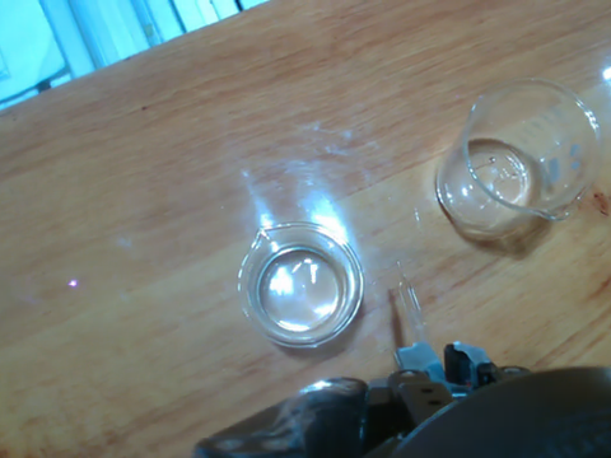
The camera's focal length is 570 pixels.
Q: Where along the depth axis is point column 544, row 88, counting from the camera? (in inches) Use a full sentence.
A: The estimated depth of point column 544, row 88 from the camera is 15.9 in.
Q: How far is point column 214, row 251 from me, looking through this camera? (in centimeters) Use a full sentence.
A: Point column 214, row 251 is at a depth of 42.0 cm.
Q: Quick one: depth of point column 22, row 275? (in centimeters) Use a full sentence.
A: Point column 22, row 275 lies at roughly 42.1 cm from the camera.
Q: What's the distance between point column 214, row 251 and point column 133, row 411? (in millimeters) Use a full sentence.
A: Point column 214, row 251 and point column 133, row 411 are 122 mm apart.
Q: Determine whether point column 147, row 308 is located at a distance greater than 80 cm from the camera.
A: No.
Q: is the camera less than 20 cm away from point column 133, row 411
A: No.
